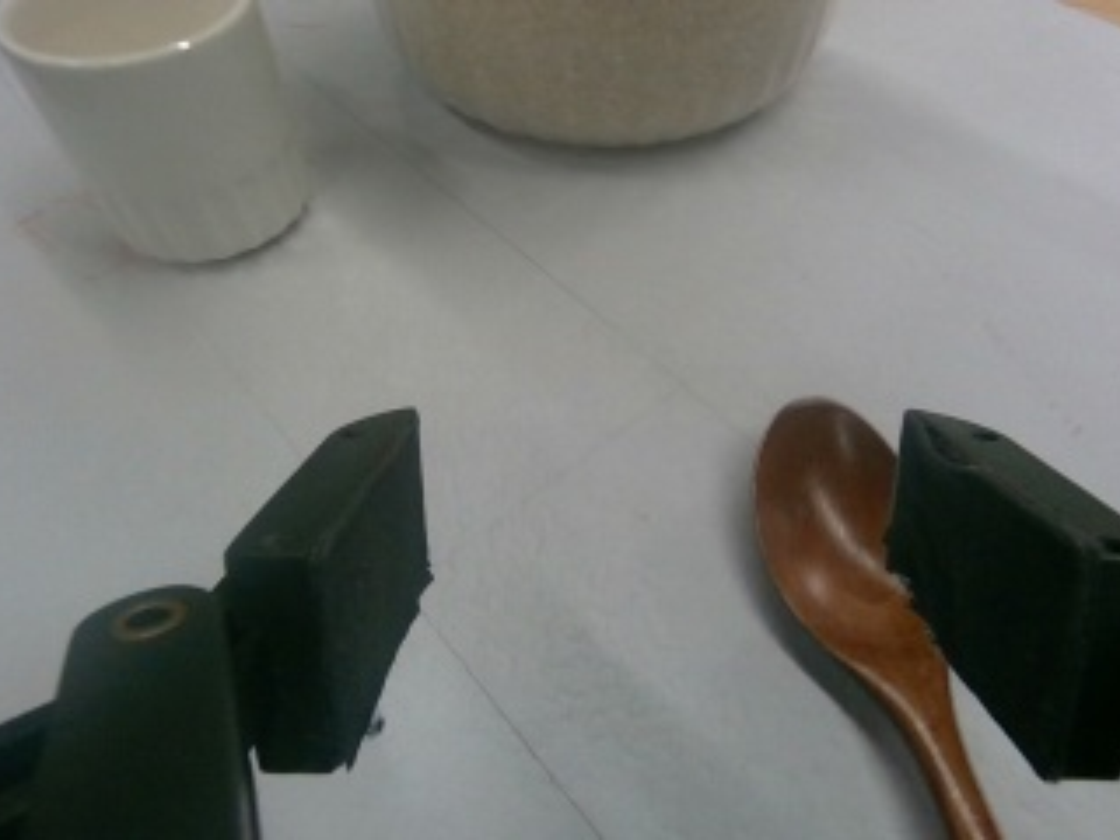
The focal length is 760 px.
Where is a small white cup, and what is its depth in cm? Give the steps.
Location: (145, 75)
Endpoints: (63, 146), (278, 74)
Size in the image = sqrt((278 - 63)^2 + (146 - 74)^2) = 227 px
Actual size ≈ 5.9 cm
Depth = focal length * actual size / size in the image = 760 * 5.9 / 227 = 19.8 cm
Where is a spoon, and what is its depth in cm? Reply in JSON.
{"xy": [824, 463], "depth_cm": 17.8}
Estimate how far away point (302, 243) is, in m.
0.244
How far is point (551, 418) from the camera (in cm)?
20.6
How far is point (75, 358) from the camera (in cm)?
21.5
